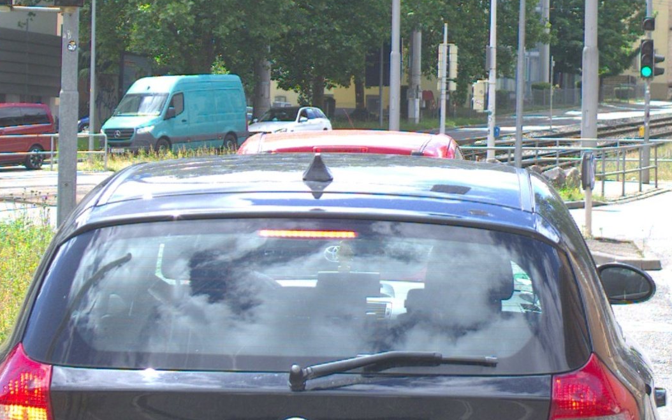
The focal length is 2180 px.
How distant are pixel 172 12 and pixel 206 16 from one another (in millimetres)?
1201

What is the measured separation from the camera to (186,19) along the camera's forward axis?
232 ft

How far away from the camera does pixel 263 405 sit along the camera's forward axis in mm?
4642

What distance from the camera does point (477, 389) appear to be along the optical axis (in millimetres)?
4481

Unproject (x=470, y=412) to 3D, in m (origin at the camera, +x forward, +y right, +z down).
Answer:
(4.36, 0.27, 0.40)

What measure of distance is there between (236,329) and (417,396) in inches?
47.9

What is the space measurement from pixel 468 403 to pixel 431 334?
67 cm

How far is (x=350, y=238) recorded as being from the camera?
4574 millimetres

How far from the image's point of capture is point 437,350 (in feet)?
16.5

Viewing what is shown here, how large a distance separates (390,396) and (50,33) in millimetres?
75631

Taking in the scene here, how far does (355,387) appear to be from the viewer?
4.31 meters

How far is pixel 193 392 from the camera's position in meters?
4.49

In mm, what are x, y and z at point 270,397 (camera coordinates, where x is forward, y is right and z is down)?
(4429, -134, 377)

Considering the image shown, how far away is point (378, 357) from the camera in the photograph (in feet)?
15.6

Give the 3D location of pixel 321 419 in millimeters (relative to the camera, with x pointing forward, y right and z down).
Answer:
(4402, -30, 417)

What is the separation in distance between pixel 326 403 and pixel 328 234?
0.46m

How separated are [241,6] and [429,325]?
66688mm

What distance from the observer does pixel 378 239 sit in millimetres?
4621
